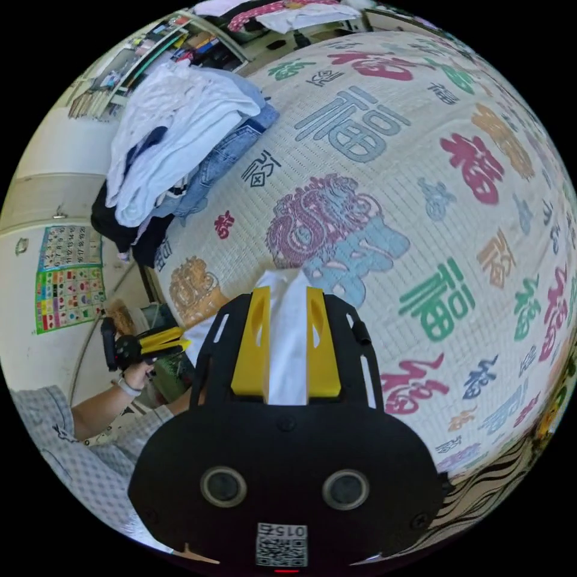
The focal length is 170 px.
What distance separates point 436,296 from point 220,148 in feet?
1.142

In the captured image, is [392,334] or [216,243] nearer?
[392,334]

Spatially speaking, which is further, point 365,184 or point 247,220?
point 247,220

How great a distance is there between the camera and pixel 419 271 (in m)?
0.154

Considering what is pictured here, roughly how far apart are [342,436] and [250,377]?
41 millimetres

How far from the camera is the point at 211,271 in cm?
26.8

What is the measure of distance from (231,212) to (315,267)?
0.157 m

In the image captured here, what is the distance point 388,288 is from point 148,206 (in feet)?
1.031

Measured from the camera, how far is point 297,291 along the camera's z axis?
0.209 m

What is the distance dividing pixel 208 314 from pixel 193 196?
8.21 inches

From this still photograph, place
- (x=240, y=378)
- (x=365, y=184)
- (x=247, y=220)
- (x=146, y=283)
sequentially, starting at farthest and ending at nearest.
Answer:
(x=146, y=283) > (x=247, y=220) > (x=365, y=184) > (x=240, y=378)

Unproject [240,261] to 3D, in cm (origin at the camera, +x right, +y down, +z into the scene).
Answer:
(-7.5, -4.6, 24.1)

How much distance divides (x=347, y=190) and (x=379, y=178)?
1.68 inches

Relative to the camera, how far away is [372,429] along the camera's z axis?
1.59 inches

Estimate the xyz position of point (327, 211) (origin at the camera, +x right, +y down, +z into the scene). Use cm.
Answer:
(4.3, -9.6, 18.3)

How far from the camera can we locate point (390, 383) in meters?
0.181

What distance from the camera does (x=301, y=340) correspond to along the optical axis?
0.219 m

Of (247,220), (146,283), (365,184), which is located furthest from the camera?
(146,283)

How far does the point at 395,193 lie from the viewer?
5.91 inches

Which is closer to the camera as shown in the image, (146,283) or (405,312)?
(405,312)

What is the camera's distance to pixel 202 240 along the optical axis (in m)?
0.266

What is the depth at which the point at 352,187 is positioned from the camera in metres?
0.167

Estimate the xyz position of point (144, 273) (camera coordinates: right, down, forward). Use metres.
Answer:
(-1.186, -0.161, 1.064)
